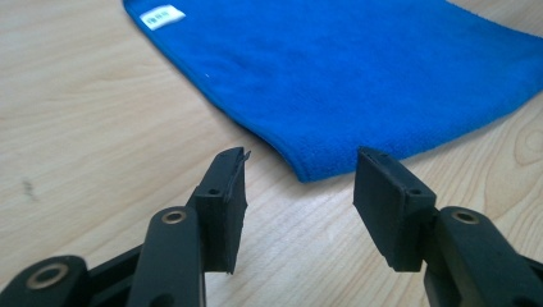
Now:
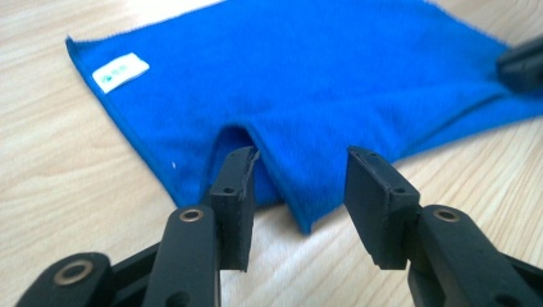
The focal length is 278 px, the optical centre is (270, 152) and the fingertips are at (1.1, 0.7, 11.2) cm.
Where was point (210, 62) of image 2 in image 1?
[235, 14]
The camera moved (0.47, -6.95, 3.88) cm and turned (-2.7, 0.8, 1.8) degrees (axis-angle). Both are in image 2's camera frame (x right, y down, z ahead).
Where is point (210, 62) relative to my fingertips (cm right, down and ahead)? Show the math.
Match in image 1: (235, 14)
Lens distortion: small
Without the rotation = (235, 14) rotated by (2.7, -0.8, -1.8) degrees = (225, -2)
Disparity in y = -2 - 62 = -64 px
Pixels from centre = -2 - 152 = -154 px
Depth = (focal length * move down - pixels from centre * move ahead) / disparity = (278 * (-6.95) - (-154) * 3.88) / (-64) = (-1932.1 - (-597.52)) / (-64) = -1334.58 / (-64) = 20.9 cm
Right of the camera = (x - centre x) * depth / focal length = (210 - 270) * 20.9 / 278 = -4.5 cm
Down from the camera = (y - centre y) * depth / focal length = (62 - 152) * 20.9 / 278 = -6.8 cm
Offset = (right, down, depth) - fingertips = (-4.5, -6.8, 20.9) - (1.1, 0.7, 11.2) = (-5.6, -7.5, 9.7) cm
If I closed now, would that point be between the fingertips? no
